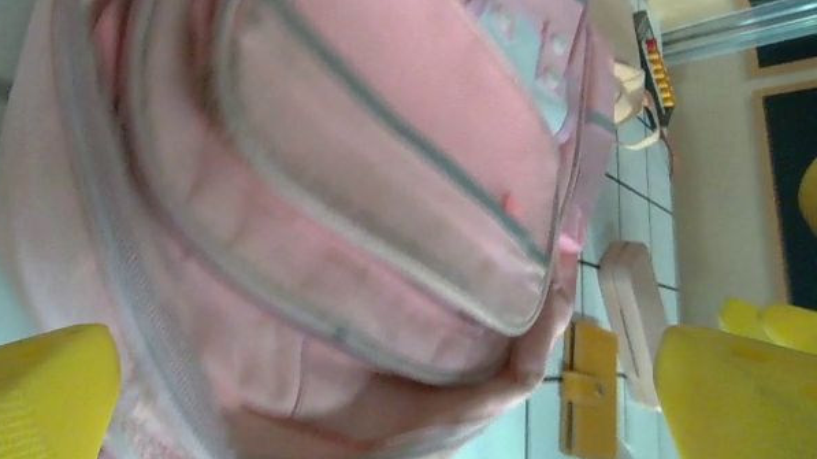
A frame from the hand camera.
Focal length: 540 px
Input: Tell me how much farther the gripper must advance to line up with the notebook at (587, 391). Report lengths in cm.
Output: around 24.1 centimeters
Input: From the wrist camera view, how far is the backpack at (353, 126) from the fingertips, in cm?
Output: around 12.5 centimeters
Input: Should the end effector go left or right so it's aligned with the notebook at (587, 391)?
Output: right
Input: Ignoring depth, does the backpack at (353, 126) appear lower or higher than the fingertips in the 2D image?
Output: higher
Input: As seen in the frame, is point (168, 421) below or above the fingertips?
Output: below
